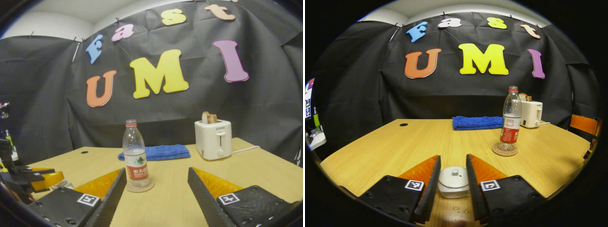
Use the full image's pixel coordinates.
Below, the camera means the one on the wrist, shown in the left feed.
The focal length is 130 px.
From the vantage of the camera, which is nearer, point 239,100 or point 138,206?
point 138,206

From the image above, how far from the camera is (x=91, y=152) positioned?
715 mm

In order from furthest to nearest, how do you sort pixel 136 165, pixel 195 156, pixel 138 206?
pixel 195 156, pixel 136 165, pixel 138 206

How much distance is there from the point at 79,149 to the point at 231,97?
1.118m

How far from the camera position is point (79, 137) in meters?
1.003

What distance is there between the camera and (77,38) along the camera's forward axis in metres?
1.261

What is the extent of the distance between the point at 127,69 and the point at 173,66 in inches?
13.41

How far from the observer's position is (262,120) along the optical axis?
44.9cm

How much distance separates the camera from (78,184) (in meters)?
0.302

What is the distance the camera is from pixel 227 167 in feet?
1.050

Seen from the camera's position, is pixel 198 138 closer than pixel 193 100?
Yes

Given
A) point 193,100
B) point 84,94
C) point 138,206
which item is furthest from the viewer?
point 84,94

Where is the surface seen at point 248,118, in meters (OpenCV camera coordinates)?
(0.514, 0.029, 0.505)

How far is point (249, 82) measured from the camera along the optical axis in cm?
48.2

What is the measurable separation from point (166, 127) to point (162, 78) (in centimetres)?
33.5

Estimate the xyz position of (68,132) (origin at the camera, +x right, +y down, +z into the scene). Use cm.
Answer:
(-83.6, 21.0, 101.9)

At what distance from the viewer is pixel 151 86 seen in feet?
2.418

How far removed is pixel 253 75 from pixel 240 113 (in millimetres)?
255

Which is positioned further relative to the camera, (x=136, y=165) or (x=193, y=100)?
(x=193, y=100)

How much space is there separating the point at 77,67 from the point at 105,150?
111.1 cm

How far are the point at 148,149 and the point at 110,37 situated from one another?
121.8 centimetres

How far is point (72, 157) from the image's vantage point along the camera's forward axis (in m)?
0.608

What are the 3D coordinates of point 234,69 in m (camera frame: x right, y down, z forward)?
(0.438, -0.271, 0.513)
